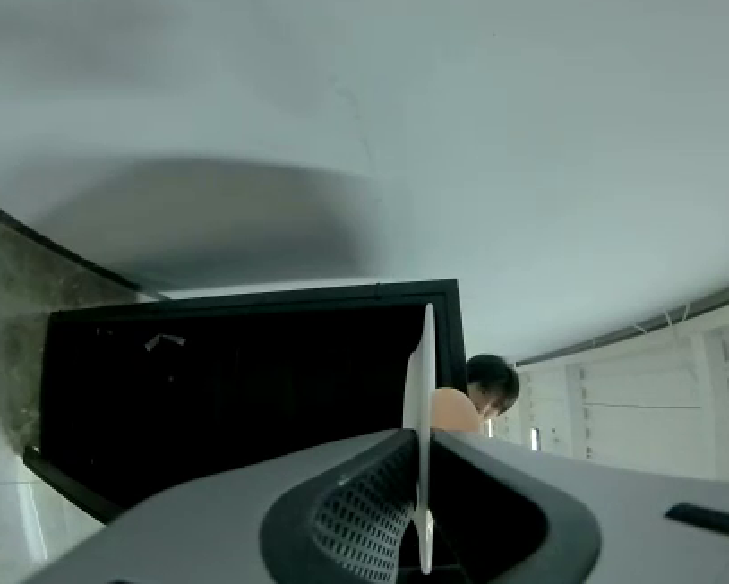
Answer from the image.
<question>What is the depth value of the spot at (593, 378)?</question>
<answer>Around 247.6 cm.</answer>
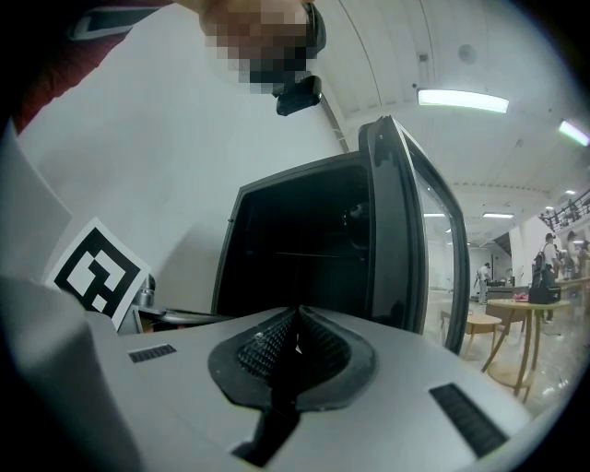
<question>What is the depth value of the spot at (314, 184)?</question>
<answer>Around 30.7 cm.</answer>
